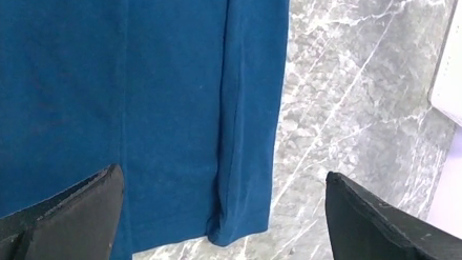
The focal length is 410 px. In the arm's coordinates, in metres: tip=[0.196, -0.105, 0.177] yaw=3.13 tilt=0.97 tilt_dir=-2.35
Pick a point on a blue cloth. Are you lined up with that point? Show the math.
Blue cloth: at (137, 11)
Where the gripper would land, going straight down: (47, 111)
Offset right in the picture ≈ 0.068 m
Offset up in the picture ≈ 0.065 m
Picture right, in the arm's axes = (cos(yaw), sin(yaw)) = (cos(3.13), sin(3.13)) = (-1.000, 0.012)
Picture up, in the arm's axes = (-sin(yaw), cos(yaw)) = (-0.012, -1.000)
Move = offset right × picture right + offset up × picture up = 0.068 × (-1.000, 0.012) + 0.065 × (-0.012, -1.000) = (-0.069, -0.064) m
Goal = tip + move = (0.196, -0.105) + (-0.069, -0.064) = (0.127, -0.169) m
Distance to move = √((-0.069)² + (-0.064)²) = 0.094 m
Lined up (within 0.02 m)? 0.094 ≥ 0.02, so no
